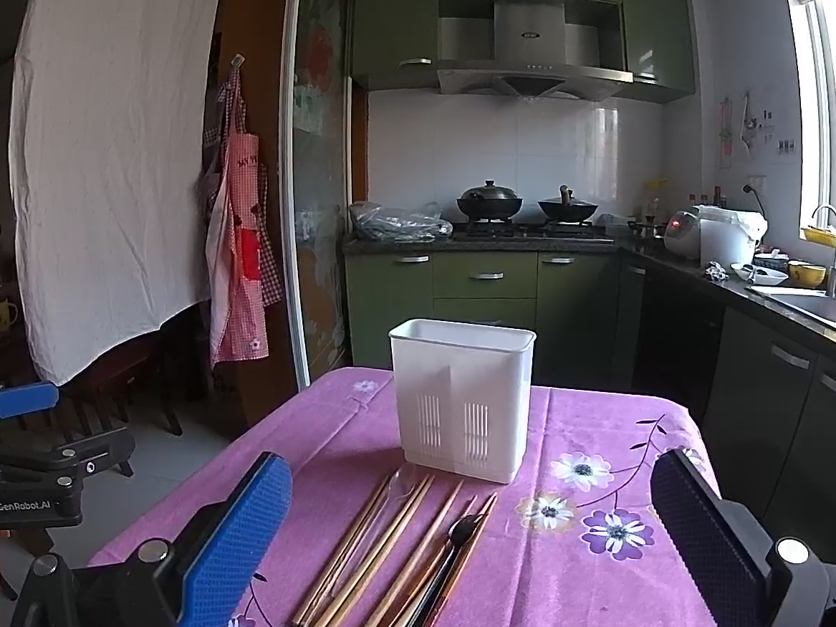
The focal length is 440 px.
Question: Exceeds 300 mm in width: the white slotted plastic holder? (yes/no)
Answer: No

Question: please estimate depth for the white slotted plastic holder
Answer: About 429 mm.

